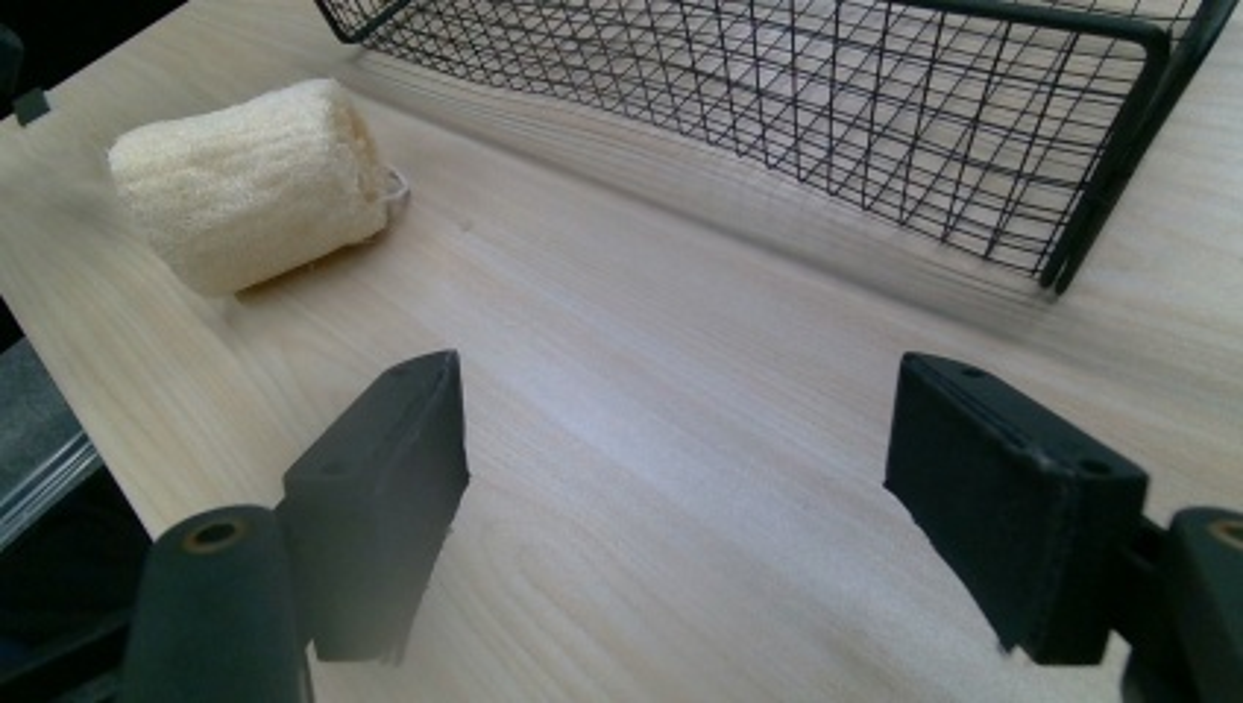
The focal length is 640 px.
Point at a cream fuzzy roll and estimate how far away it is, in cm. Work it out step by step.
Pixel: (253, 180)
Endpoints: (142, 224), (372, 147)
Size in the image = sqrt((372 - 142)^2 + (224 - 147)^2) = 243 px
Physical size ≈ 8.2 cm
Depth = focal length * physical size / size in the image = 640 * 8.2 / 243 = 21.6 cm
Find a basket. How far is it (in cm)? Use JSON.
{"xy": [895, 139], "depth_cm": 22.4}
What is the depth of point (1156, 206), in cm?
18.4
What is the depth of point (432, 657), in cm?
16.0
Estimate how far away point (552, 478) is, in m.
0.18
